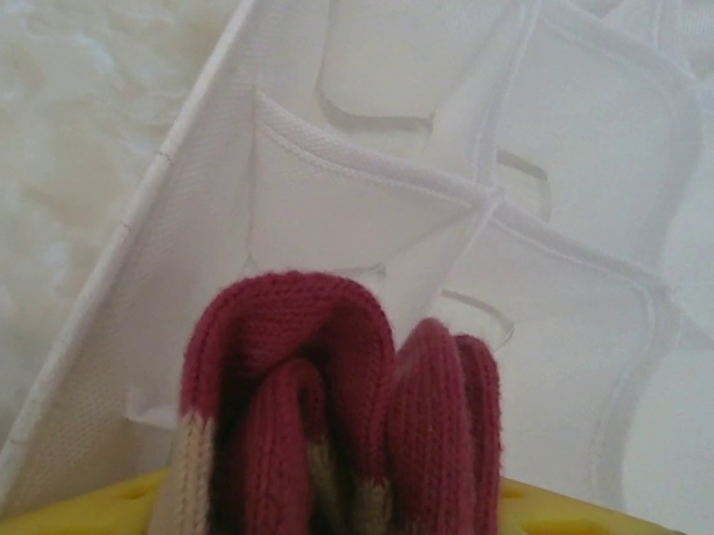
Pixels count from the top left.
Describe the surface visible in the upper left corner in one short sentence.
It is a pale, cream-coloured surface with a soft, mottled look.

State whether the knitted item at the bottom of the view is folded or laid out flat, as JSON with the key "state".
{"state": "folded"}

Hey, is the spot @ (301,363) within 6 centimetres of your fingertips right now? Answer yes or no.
yes

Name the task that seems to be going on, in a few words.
Putting a folded knitted item into an organizer

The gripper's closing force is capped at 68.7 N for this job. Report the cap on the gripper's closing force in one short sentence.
The gripper's closing force is capped at 68.7 N.

